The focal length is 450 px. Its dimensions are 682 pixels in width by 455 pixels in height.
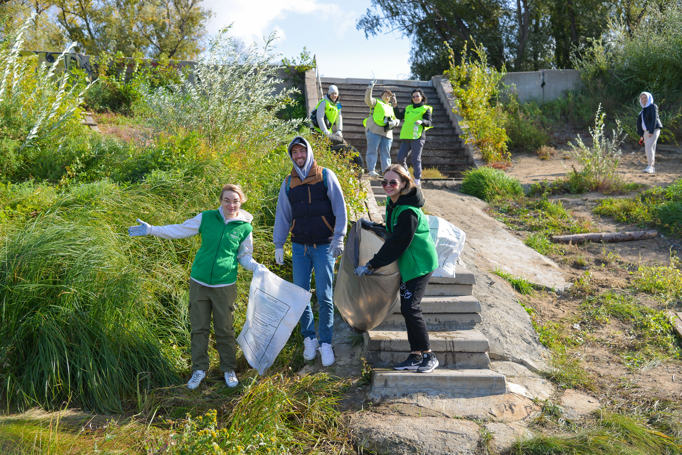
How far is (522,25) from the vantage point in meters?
18.1

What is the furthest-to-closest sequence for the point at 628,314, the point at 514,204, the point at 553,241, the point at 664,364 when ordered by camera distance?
the point at 514,204 → the point at 553,241 → the point at 628,314 → the point at 664,364

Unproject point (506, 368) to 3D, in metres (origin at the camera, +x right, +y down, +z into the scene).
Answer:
(1.44, 1.22, 3.94)

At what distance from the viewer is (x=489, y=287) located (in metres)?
5.01

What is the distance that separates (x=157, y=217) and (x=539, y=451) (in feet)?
12.8

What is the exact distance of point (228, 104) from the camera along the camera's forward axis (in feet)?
21.7

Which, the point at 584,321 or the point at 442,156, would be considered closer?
the point at 584,321

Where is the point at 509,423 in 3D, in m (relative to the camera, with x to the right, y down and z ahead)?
(1.20, 1.40, 3.25)

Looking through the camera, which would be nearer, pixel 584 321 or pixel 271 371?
pixel 271 371

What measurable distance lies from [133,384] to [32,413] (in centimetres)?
63

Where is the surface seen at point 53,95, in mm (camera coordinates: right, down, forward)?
(-4584, -2100, 7242)

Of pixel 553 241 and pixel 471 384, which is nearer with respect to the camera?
pixel 471 384

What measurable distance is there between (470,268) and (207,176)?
322cm

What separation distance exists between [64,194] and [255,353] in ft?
9.76

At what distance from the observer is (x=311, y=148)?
409 centimetres

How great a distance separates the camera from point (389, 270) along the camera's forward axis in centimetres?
359

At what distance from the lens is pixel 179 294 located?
4000mm

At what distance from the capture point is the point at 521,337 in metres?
4.41

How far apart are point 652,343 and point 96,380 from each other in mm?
5071

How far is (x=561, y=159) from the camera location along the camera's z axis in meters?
11.0

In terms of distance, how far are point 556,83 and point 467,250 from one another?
10355 millimetres

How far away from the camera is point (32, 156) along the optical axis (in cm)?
627

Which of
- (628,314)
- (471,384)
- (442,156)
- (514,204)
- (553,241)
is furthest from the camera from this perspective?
(442,156)
